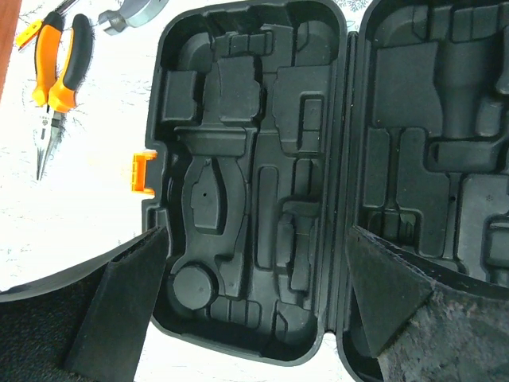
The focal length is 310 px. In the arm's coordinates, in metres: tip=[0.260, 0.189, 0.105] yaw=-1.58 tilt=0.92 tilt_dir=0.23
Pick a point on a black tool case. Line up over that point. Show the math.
Black tool case: pixel (297, 129)
Going straight down, the gripper lands at: (289, 222)
Offset right in the image ≈ 0.006 m
Offset up in the image ≈ 0.064 m
Image right, in the arm's axes = (cos(yaw), sin(yaw)) = (cos(-1.58), sin(-1.58)) = (-0.009, -1.000)
Image up, in the arm's axes = (-sin(yaw), cos(yaw)) = (1.000, -0.009)
Move = offset right · image right + offset up · image up = 0.006 · (-0.009, -1.000) + 0.064 · (1.000, -0.009) = (0.064, -0.007) m
New position = tip + move = (0.260, 0.189) + (0.064, -0.007) = (0.324, 0.182) m
Distance to move = √(0.064² + (-0.007)²) = 0.064 m
Lined up before moving (within 0.02 m)? 0.064 ≥ 0.02, so no
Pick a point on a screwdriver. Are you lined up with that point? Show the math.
Screwdriver: pixel (24, 39)
Going straight down, the gripper lands at: (289, 222)
Offset right in the image ≈ -0.281 m
Offset up in the image ≈ 0.183 m
Image right, in the arm's axes = (cos(yaw), sin(yaw)) = (cos(-1.58), sin(-1.58)) = (-0.009, -1.000)
Image up, in the arm's axes = (-sin(yaw), cos(yaw)) = (1.000, -0.009)
Move = offset right · image right + offset up · image up = -0.281 · (-0.009, -1.000) + 0.183 · (1.000, -0.009) = (0.186, 0.279) m
New position = tip + move = (0.260, 0.189) + (0.186, 0.279) = (0.446, 0.468) m
Distance to move = √(0.186² + 0.279²) = 0.335 m
Lined up (within 0.02 m)? 0.335 ≥ 0.02, so no
